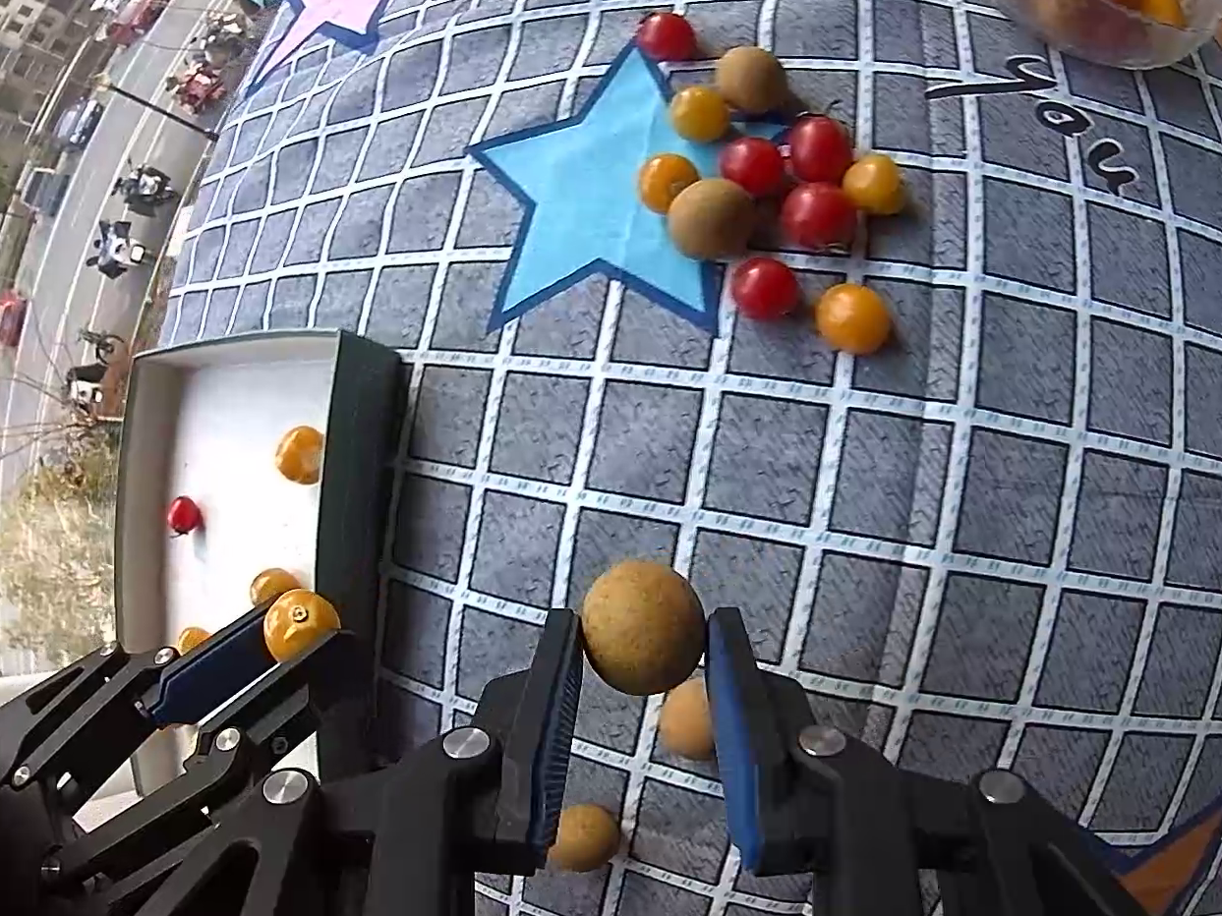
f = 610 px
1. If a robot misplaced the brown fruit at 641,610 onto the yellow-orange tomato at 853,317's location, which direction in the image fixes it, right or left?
Left.
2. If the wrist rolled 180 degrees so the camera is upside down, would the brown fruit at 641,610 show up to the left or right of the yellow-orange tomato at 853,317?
Right.
